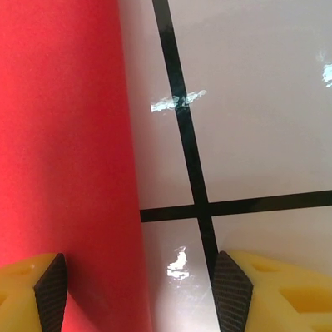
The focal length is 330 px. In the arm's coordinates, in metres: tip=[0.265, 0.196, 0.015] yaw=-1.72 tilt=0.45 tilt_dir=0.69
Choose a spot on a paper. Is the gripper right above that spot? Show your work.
Paper: at (19, 135)
Spot straight below the gripper: (147, 260)
Error right in the picture: about -0.041 m
Error up in the picture: about 0.037 m
Picture right, in the arm's axes = (cos(yaw), sin(yaw)) = (cos(-1.72), sin(-1.72)) = (-0.149, -0.989)
Picture up, in the arm's axes = (-sin(yaw), cos(yaw)) = (0.989, -0.149)
Move = error right * picture right + error up * picture up = -0.041 * (-0.149, -0.989) + 0.037 * (0.989, -0.149) = (0.043, 0.035) m
Target = tip + move = (0.265, 0.196) + (0.043, 0.035) = (0.308, 0.231) m
Distance to move = sqrt(0.043^2 + 0.035^2) = 0.055 m
Lined up (within 0.02 m)? 0.055 >= 0.02, so no
